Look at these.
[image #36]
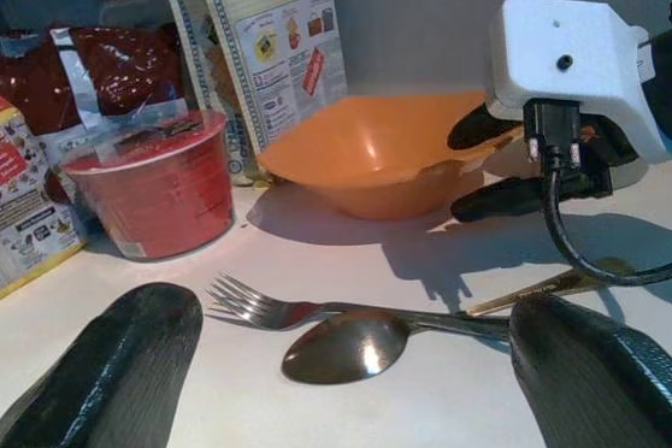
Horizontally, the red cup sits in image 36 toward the left.
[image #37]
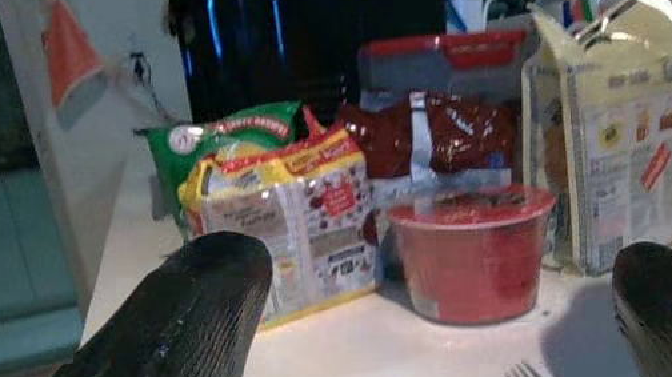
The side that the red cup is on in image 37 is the right.
